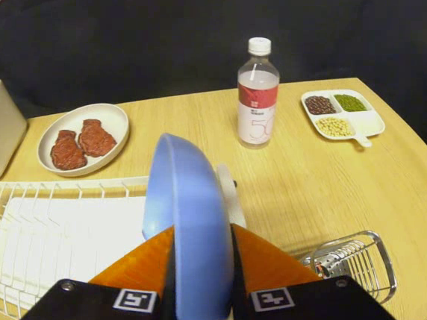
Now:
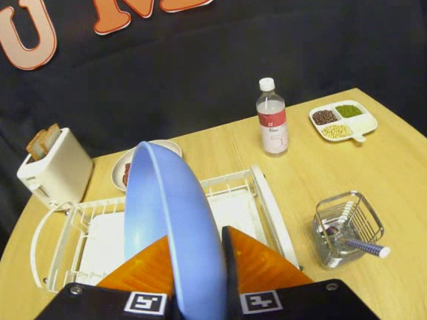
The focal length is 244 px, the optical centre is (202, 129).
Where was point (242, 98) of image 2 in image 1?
[220, 62]
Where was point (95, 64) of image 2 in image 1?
[47, 7]
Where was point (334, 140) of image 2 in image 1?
[331, 138]
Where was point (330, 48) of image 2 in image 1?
[337, 25]
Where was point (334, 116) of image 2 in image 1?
[333, 107]
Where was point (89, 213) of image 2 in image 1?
[7, 195]
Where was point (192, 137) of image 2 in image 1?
[148, 106]
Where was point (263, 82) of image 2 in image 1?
[254, 42]
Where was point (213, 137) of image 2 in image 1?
[173, 109]
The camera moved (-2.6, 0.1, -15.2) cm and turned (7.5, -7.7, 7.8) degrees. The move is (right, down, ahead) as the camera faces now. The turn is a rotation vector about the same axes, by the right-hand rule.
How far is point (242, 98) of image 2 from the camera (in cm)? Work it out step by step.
Same point in image 1: (220, 62)
Lens distortion: too large to triangulate
Estimated depth: about 73.4 cm
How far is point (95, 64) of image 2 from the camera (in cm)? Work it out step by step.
Same point in image 1: (47, 7)
Lens distortion: too large to triangulate
Estimated depth: about 66.3 cm
